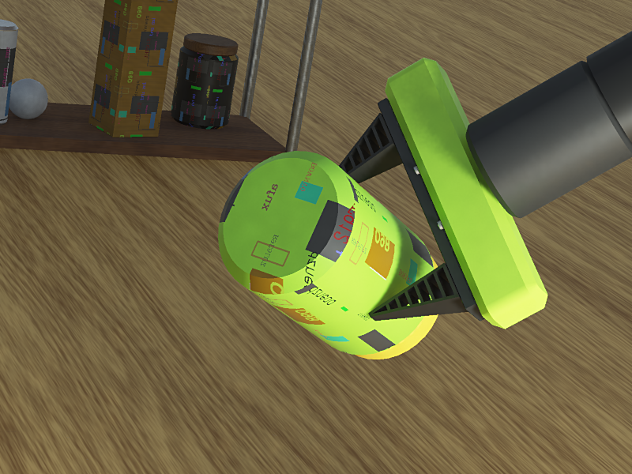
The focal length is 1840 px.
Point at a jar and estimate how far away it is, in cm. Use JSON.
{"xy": [323, 253], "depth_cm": 86.1}
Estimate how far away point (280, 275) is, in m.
0.866
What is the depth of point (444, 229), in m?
0.898
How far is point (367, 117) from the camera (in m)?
2.910
